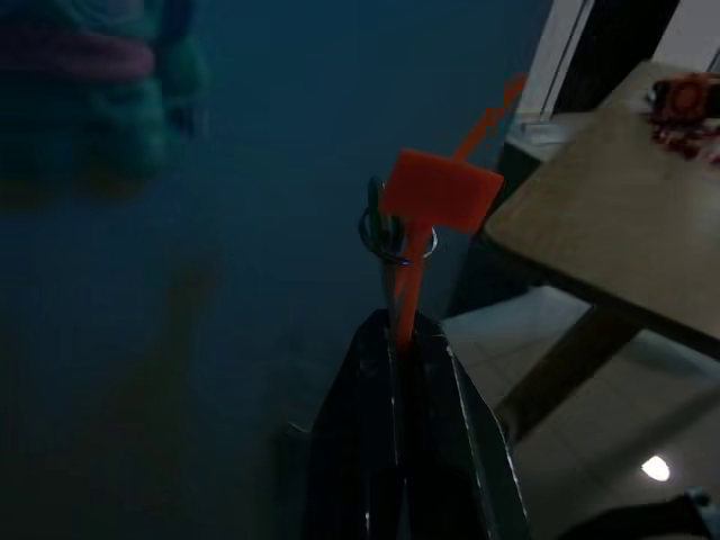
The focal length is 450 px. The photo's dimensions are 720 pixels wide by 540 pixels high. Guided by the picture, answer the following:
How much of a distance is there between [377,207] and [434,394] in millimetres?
52

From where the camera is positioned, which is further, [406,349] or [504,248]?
[504,248]

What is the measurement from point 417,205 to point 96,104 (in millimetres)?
135

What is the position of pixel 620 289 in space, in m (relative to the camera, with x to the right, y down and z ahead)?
(0.179, 0.011, 0.304)

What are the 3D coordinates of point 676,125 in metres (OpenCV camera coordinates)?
(0.403, -0.189, 0.561)

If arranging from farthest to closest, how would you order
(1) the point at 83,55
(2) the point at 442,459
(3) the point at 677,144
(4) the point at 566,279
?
(3) the point at 677,144 → (4) the point at 566,279 → (1) the point at 83,55 → (2) the point at 442,459

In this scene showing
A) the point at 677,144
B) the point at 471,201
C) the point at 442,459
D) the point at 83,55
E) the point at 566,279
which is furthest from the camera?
the point at 677,144

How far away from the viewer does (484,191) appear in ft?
0.308

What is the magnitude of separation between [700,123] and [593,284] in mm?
409

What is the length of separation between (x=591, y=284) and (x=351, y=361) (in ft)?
0.903

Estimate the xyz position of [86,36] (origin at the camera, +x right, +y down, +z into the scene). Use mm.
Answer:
(-93, -81, 151)

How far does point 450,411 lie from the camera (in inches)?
2.85

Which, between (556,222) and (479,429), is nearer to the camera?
(479,429)

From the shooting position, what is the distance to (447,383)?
0.077 m

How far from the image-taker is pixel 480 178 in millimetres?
94

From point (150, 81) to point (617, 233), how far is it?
351mm

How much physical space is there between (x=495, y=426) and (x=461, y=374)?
11 millimetres

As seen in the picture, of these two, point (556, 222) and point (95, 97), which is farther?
point (556, 222)

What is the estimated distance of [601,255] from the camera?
0.335 meters

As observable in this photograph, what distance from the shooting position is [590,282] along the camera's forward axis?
308 millimetres

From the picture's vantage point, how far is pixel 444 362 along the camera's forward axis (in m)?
0.082

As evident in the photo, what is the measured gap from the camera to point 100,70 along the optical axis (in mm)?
158

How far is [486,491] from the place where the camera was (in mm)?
64
